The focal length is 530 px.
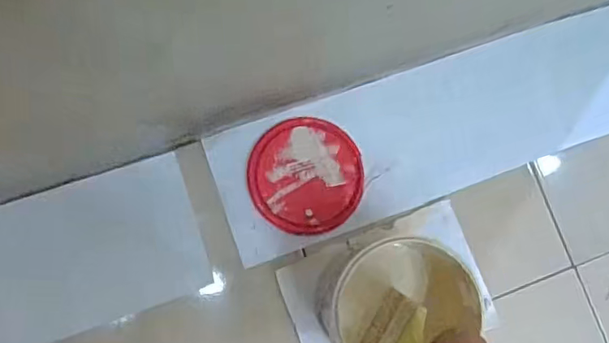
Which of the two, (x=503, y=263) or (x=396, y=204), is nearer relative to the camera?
(x=396, y=204)

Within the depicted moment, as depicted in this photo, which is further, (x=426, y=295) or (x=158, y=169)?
(x=158, y=169)

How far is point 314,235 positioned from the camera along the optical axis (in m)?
0.791

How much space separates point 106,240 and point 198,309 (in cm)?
16.9

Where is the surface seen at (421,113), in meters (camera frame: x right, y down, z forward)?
(0.184, -0.092, 0.836)

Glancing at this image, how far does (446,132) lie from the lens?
842 millimetres

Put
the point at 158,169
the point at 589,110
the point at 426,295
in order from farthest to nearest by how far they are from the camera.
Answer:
the point at 589,110 > the point at 158,169 > the point at 426,295

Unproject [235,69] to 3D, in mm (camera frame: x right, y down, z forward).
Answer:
(-109, -162, 841)

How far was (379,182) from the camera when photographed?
807 millimetres

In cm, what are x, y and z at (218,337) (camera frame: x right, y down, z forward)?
(-12.5, 23.9, 76.1)

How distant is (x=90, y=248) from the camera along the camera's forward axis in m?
0.775

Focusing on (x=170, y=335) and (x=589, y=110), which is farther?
(x=589, y=110)

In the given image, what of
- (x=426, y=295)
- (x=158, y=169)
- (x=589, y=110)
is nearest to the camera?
(x=426, y=295)

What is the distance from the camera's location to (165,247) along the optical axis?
0.781 metres

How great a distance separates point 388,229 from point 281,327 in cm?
21.5

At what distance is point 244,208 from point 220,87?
0.200m

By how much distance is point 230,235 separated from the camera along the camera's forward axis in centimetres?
78.1

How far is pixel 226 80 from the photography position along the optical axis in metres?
0.838

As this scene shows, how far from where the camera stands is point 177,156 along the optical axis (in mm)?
781

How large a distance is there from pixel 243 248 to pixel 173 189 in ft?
0.442

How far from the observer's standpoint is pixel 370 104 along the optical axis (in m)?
0.842

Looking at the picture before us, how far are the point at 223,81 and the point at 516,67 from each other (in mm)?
462

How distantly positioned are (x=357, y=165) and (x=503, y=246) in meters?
0.301
